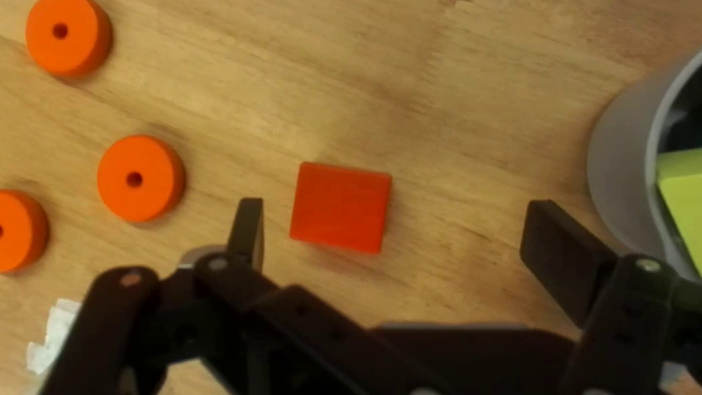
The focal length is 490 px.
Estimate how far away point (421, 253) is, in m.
0.198
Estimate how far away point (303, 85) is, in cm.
20.6
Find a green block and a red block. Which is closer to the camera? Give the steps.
Green block: at (690, 169), depth ≈ 13.1 cm
Red block: at (342, 194), depth ≈ 17.0 cm
Compare the depths: 13.1 < 17.0
Answer: green block
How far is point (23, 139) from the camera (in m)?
0.226
